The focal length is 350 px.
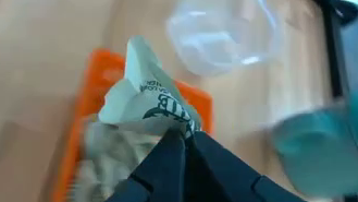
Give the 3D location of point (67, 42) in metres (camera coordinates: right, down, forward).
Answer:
(-0.100, -0.052, 0.310)

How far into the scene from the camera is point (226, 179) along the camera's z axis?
7.5cm

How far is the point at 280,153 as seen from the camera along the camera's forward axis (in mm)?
406

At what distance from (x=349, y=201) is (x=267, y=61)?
200mm

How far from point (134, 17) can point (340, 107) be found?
22.8 cm

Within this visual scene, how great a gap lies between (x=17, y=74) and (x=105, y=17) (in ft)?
0.36

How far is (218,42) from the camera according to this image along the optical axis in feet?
1.41

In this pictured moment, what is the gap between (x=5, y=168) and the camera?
243mm

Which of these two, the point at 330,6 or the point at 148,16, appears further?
the point at 330,6

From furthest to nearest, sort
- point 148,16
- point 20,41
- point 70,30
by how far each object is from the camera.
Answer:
point 148,16 > point 70,30 > point 20,41

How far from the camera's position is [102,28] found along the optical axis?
0.34 meters

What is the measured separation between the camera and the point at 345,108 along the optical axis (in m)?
0.36

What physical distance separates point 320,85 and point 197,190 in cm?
48.4

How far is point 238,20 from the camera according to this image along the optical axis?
1.550 feet

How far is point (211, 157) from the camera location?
3.44 inches

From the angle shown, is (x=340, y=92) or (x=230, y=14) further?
(x=340, y=92)

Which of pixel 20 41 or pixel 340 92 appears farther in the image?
pixel 340 92

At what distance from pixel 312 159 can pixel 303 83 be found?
0.516ft

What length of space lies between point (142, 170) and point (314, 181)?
0.35 m

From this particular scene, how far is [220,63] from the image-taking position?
414mm

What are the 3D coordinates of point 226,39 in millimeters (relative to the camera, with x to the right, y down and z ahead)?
(57, -76, 440)

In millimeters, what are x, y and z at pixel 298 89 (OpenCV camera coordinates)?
(164, -17, 496)

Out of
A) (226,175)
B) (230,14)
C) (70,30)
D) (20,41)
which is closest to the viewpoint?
(226,175)
